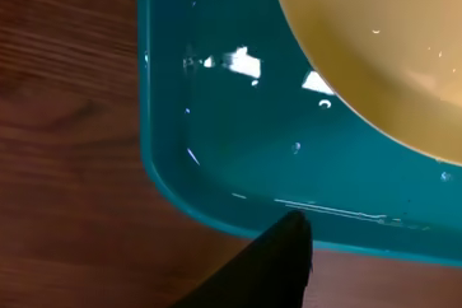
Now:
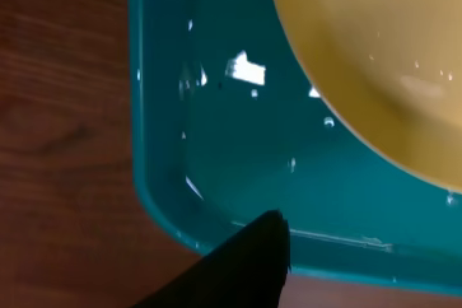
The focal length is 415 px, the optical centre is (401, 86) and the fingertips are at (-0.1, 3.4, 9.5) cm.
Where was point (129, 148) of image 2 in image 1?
[136, 125]
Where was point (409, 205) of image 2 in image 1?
[403, 178]
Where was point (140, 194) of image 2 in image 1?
[149, 167]
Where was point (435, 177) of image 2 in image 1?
[432, 151]
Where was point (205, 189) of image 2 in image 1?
[210, 165]
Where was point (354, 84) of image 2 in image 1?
[348, 60]
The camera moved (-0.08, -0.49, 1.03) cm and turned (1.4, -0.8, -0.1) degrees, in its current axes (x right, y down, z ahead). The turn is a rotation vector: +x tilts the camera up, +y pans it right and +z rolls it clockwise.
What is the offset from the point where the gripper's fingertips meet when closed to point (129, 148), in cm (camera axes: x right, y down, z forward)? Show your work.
Same point in image 1: (136, 125)
Lens distortion: small
With the camera's turn undone = (136, 125) rotated by (-1.4, 0.8, 0.1) degrees = (143, 134)
Parallax in x = 143 - 129 = 14 px
Pixels from centre = 143 - 401 = -258 px
Depth = (focal length * move right - pixels from centre * move ahead) / parallax = (415 * (-0.08) - (-258) * 1.03) / 14 = (-33.2 - (-265.74)) / 14 = 232.54 / 14 = 16.6 cm
Right of the camera = (x - centre x) * depth / focal length = (129 - 401) * 16.6 / 415 = -10.9 cm
Down from the camera = (y - centre y) * depth / focal length = (148 - 86) * 16.6 / 415 = 2.5 cm
Offset = (right, down, depth) - fingertips = (-10.9, 2.5, 16.6) - (-0.1, 3.4, 9.5) = (-10.8, -0.9, 7.1) cm
Between the fingers? no
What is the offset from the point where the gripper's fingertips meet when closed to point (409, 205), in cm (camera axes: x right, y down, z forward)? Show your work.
Same point in image 1: (403, 178)
Lens distortion: small
With the camera's turn undone = (403, 178) rotated by (-1.4, 0.8, 0.1) degrees = (409, 189)
Parallax in y = 189 - 205 = -16 px
Pixels from centre = 189 - 86 = 103 px
Depth = (focal length * move down - pixels from centre * move ahead) / parallax = (415 * (-0.49) - 103 * 1.03) / (-16) = (-203.35 - 106.09) / (-16) = -309.44 / (-16) = 19.3 cm
Right of the camera = (x - centre x) * depth / focal length = (409 - 401) * 19.3 / 415 = 0.4 cm
Down from the camera = (y - centre y) * depth / focal length = (205 - 86) * 19.3 / 415 = 5.5 cm
Offset = (right, down, depth) - fingertips = (0.4, 5.5, 19.3) - (-0.1, 3.4, 9.5) = (0.5, 2.1, 9.8) cm
Between the fingers? no
